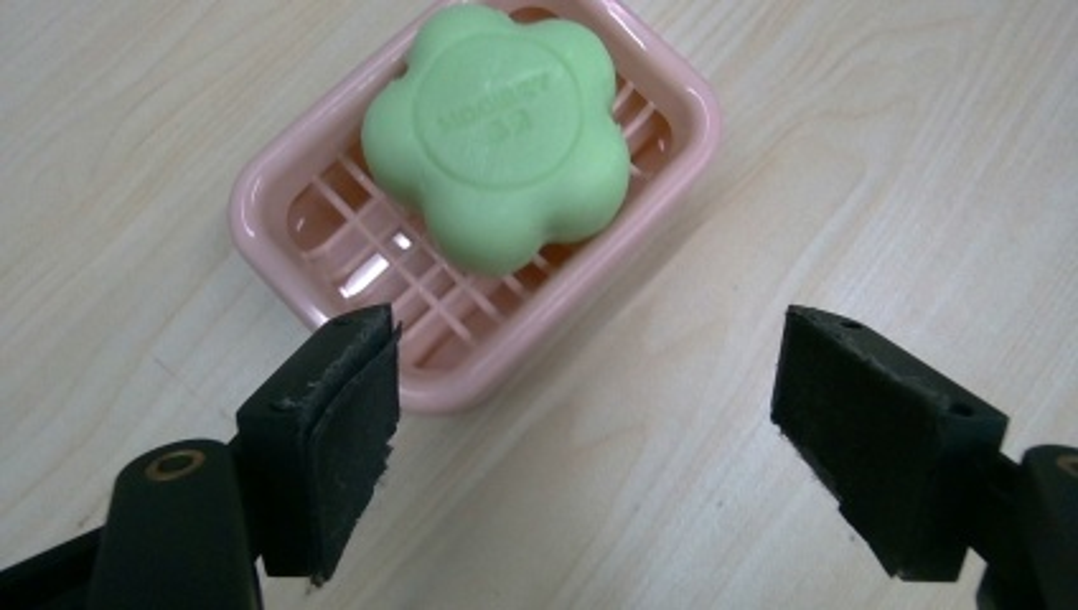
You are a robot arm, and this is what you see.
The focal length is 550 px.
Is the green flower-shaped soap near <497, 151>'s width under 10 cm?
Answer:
yes
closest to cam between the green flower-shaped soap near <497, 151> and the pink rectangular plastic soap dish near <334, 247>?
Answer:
green flower-shaped soap
